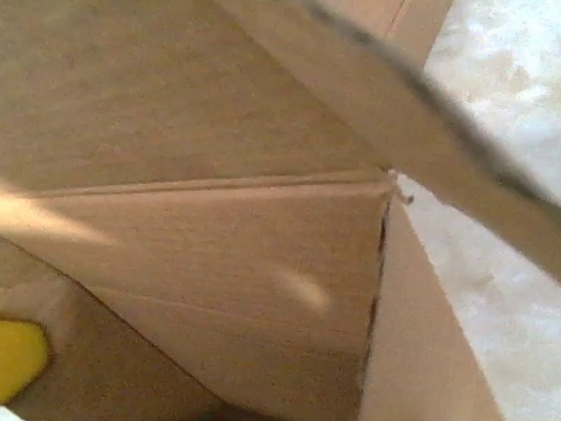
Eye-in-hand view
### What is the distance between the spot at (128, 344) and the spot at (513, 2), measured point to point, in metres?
about 0.341 metres

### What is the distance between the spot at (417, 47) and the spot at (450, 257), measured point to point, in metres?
about 0.151 metres

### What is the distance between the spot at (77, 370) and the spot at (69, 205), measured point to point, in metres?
about 0.087 metres

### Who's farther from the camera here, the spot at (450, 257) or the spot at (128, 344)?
the spot at (450, 257)

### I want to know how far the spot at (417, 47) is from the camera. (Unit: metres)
about 0.355 metres

